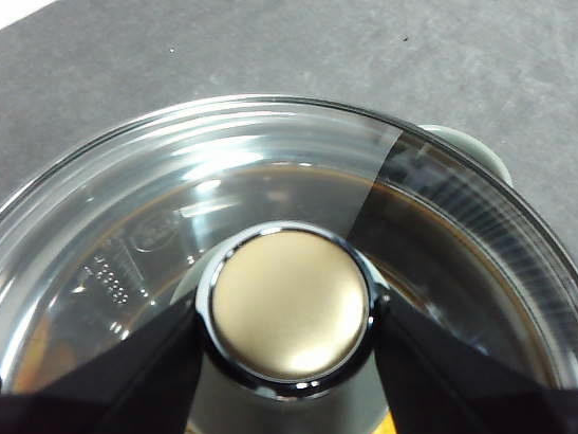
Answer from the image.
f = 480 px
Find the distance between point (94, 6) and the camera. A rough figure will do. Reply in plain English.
Relative to the camera, point (94, 6) sits at a depth of 48 centimetres.
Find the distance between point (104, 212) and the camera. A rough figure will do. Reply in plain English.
Relative to the camera, point (104, 212) sits at a depth of 19 centimetres.
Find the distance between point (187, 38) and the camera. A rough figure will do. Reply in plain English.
Relative to the camera, point (187, 38) sits at a depth of 46 centimetres.
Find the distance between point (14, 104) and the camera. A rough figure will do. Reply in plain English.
Relative to the camera, point (14, 104) sits at a depth of 41 centimetres.
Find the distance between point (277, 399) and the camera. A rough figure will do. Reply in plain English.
Relative to the camera, point (277, 399) sits at a depth of 11 centimetres.
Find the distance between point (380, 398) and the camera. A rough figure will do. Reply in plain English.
Relative to the camera, point (380, 398) sits at a depth of 13 centimetres.
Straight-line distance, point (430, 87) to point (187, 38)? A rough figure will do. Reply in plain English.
Measured point to point, point (430, 87) and point (187, 38) are 24 centimetres apart.
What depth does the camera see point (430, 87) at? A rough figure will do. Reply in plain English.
The range from the camera to point (430, 87) is 44 centimetres.
